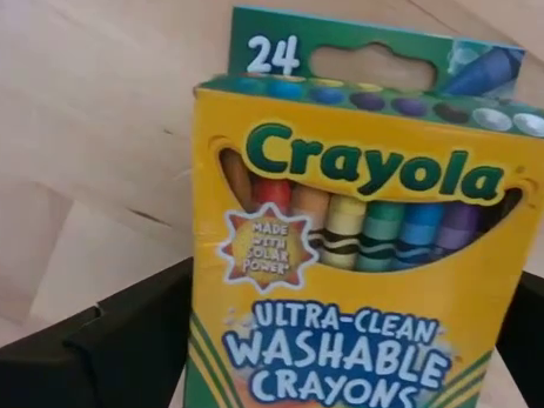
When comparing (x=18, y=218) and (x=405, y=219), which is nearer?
(x=405, y=219)

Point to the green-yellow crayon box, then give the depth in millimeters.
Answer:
[370,228], 73 millimeters

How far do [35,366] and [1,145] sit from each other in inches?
3.29

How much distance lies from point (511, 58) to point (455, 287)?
0.202 feet

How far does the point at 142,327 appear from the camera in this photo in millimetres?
75

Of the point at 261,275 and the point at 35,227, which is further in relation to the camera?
the point at 35,227

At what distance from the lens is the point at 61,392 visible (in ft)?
0.18

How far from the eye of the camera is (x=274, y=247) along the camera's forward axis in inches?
3.02

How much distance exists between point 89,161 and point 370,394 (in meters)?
0.10

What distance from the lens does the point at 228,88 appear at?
0.07 meters

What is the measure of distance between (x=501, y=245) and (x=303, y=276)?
0.04 m

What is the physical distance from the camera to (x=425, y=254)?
7.3 centimetres

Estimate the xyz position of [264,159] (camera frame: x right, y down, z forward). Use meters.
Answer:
(-0.001, -0.008, 0.071)

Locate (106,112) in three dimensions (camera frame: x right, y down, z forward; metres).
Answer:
(-0.044, -0.025, 0.107)

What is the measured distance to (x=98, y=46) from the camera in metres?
0.10

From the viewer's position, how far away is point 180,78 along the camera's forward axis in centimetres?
10.3

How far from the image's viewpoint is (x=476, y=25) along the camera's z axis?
0.10 metres
